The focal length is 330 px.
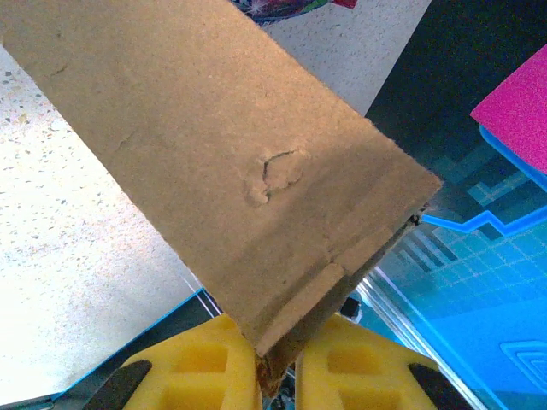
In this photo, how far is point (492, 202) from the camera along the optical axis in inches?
19.09

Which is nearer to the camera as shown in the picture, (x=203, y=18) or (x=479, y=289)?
(x=203, y=18)

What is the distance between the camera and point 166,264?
48.7 centimetres

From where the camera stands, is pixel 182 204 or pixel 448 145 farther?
pixel 448 145

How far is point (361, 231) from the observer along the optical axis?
6.4cm

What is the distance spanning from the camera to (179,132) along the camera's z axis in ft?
0.255

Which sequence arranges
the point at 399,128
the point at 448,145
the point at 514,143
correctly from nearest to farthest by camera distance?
the point at 514,143, the point at 448,145, the point at 399,128

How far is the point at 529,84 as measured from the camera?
0.597 ft

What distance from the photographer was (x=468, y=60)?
1.312ft

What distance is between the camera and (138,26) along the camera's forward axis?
84 mm

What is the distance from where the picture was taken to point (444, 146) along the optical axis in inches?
19.45

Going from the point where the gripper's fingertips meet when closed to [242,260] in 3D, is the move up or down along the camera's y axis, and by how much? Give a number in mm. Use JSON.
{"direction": "up", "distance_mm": 23}

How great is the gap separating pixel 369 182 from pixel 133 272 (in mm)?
423

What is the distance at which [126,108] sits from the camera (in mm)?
81

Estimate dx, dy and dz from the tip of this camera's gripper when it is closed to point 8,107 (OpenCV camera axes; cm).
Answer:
(-13.0, -8.1, 6.6)

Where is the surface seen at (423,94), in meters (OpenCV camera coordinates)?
(0.214, -0.157, 0.471)

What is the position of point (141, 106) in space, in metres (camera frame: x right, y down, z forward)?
(-0.032, -0.024, 0.081)

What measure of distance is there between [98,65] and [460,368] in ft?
3.204

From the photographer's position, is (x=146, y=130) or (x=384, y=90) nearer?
(x=146, y=130)

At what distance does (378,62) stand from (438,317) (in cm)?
59.7

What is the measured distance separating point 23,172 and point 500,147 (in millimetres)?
507

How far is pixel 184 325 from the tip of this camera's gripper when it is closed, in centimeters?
78.9

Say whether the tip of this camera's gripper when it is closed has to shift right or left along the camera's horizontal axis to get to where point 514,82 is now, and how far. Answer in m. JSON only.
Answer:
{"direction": "right", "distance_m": 0.134}

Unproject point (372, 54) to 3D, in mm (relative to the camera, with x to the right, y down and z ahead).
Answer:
(119, -181, 397)

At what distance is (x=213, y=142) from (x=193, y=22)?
32 millimetres

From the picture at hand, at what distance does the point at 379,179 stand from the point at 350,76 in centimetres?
38.0

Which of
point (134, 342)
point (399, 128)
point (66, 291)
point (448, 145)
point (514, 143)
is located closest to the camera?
point (514, 143)
